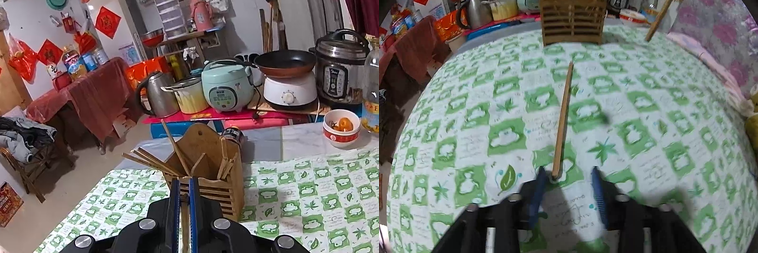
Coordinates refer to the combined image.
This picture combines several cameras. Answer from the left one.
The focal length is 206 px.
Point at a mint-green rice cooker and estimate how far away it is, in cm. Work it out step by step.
Position in the image: (227, 88)
Edge pixels: (226, 59), (229, 112)
Size in the image = √((229 - 226)² + (112 - 59)²) = 53 px
Actual size ≈ 21.7 cm
Depth = focal length × actual size / size in the image = 206 × 21.7 / 53 = 84.3 cm
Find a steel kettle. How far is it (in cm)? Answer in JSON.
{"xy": [157, 96], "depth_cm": 98.9}
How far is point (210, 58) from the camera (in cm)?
204.5
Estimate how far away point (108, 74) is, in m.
1.848
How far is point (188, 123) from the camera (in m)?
0.922
